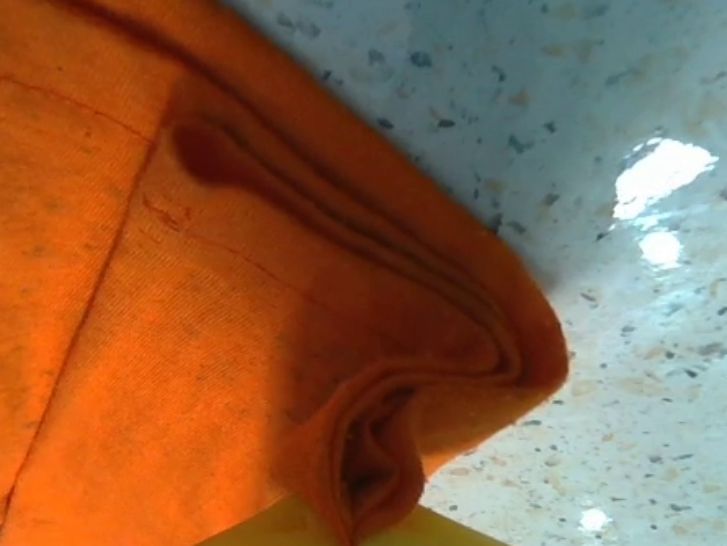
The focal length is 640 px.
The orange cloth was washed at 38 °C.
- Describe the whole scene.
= A piece of orange cloth with visible seams and folds covers the left side of the view, with a curled bit near the bottom. It rests on a shiny, pale surface with dark and tan speckles, which reflects bright lights on the right. Something yellow shows at the bottom edge.
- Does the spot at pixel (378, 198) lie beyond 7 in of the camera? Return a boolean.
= false
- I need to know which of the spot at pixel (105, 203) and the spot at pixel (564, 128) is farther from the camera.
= spot at pixel (105, 203)
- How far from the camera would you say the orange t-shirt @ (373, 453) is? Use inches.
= 3.5
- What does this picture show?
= A close-up of a folded and bunched piece of orange fabric lying on a pale, speckled surface.
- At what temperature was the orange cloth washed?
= 38 °C
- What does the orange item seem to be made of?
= It seems to be made of woven or knitted fabric.
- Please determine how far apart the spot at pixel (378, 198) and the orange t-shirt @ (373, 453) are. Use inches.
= 1.4
